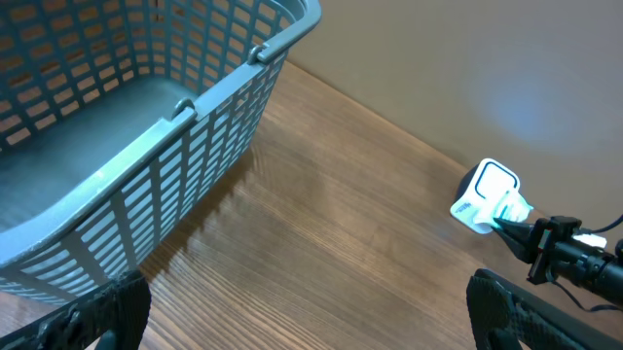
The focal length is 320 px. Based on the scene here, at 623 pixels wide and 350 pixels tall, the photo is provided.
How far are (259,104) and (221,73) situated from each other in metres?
0.153

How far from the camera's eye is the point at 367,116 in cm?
73.6

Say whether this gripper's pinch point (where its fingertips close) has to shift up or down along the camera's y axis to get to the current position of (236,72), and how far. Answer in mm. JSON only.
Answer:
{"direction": "up", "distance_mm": 121}

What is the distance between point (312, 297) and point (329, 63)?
512 millimetres

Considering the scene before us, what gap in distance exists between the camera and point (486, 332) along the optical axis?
0.282ft

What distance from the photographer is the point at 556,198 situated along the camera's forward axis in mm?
692

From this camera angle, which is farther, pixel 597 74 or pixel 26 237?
pixel 597 74

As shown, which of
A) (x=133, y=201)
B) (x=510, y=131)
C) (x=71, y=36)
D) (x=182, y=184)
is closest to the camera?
(x=133, y=201)

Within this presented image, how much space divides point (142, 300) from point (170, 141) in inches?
5.47

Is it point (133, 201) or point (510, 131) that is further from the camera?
point (510, 131)

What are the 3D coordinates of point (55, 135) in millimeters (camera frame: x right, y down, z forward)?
(-368, -58, 450)

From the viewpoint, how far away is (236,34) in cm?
44.8

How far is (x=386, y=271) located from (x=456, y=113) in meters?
0.375

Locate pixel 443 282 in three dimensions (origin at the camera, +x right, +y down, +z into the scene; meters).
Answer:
(0.225, 0.183, 0.536)

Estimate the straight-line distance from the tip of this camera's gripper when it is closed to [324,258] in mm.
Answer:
411

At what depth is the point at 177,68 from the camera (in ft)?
1.803

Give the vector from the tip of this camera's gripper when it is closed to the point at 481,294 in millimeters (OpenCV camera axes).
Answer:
(49, 0, -7)

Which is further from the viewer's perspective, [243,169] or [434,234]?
[434,234]

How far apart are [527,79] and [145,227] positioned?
25.59 inches

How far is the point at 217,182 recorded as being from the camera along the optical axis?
514mm

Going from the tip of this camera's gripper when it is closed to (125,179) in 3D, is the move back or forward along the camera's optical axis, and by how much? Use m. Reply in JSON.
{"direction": "forward", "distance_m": 0.086}

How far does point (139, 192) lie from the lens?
0.805 feet

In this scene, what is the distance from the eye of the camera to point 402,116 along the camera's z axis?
0.730m

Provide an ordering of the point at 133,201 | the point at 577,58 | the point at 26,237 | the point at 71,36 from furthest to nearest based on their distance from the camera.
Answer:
the point at 577,58
the point at 71,36
the point at 133,201
the point at 26,237

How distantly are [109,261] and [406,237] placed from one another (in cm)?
45.4

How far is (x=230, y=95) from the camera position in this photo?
9.86 inches

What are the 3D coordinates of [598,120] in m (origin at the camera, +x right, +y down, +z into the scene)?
(0.512, -0.099, 0.558)
